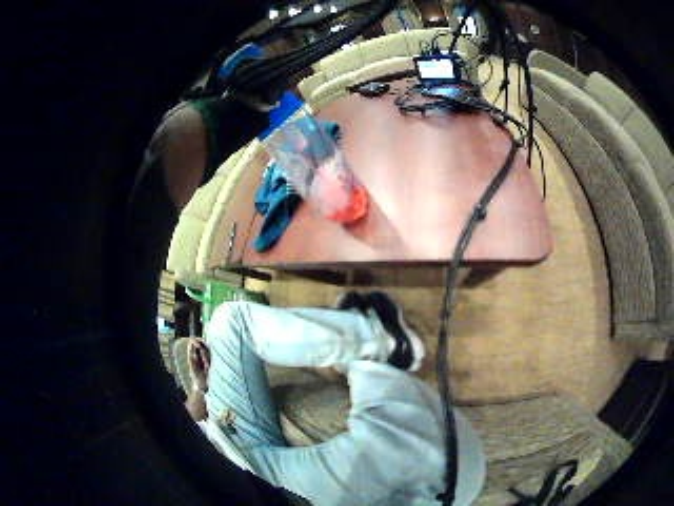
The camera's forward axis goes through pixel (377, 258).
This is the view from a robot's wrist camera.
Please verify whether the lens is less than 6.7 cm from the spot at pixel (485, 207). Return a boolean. False
